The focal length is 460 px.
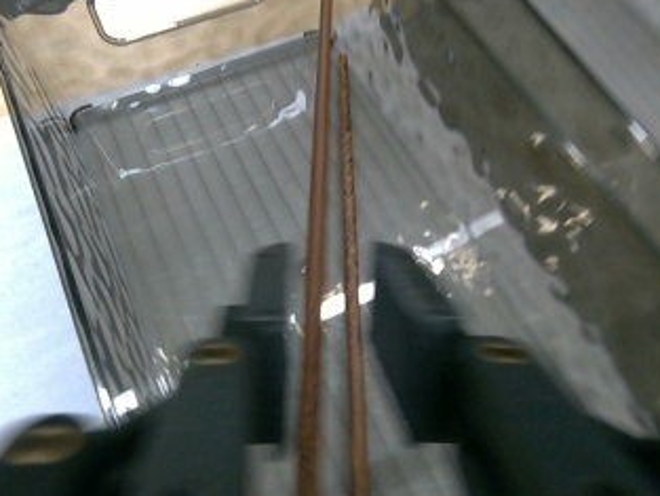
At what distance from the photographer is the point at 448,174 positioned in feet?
0.745

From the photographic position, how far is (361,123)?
0.236 m

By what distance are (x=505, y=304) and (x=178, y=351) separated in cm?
14.1

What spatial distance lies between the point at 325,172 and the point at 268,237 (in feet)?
0.140

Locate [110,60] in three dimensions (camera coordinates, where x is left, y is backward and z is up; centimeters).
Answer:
(10.6, -21.1, 9.1)

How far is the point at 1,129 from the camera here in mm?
223

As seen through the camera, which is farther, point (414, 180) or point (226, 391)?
point (414, 180)

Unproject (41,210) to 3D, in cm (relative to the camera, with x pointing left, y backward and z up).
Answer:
(8.2, -12.3, 1.1)

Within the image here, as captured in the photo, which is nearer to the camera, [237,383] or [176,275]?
[237,383]

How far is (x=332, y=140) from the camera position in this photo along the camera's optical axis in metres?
0.229

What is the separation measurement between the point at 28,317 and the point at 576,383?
0.760 ft

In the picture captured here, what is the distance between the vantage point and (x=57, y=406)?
0.566 feet

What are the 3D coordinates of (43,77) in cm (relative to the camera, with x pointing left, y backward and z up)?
(13.2, -19.8, 7.9)

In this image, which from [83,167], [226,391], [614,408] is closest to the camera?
[226,391]

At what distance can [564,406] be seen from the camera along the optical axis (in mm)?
61

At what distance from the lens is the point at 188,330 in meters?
0.186

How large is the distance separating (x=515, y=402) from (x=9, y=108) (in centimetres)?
16.1

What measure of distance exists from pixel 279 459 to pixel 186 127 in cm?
16.1

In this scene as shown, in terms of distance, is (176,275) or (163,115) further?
(163,115)

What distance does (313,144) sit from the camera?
22.8 centimetres

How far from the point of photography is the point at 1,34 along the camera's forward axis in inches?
6.40

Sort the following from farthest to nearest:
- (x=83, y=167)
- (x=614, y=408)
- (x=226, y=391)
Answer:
(x=83, y=167) > (x=614, y=408) > (x=226, y=391)

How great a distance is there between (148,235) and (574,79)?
0.592 feet
